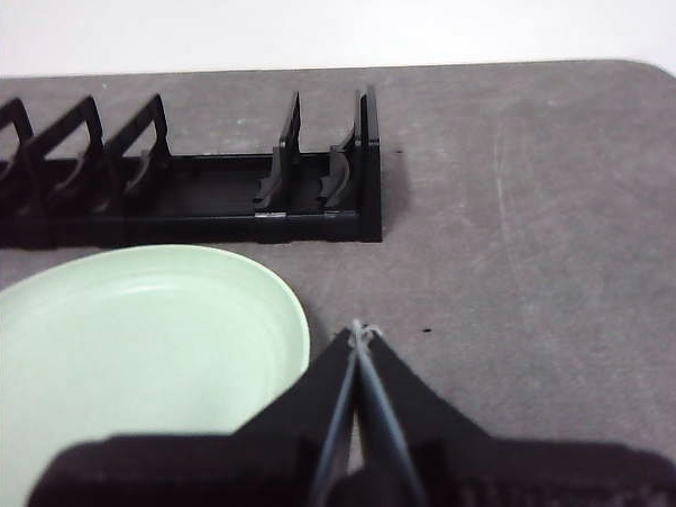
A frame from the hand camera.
If this photo were rotated a quarter turn anticlockwise, which part would the black rack seen at (194, 209) end up in, bottom or top? -> bottom
If this photo were cropped to just its left half, would most of the black rack seen at (194, 209) survive the crop? -> yes
